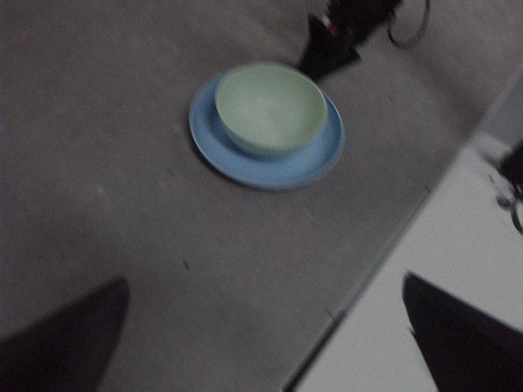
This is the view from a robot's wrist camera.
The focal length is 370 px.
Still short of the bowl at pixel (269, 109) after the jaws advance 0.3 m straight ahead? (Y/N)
Y
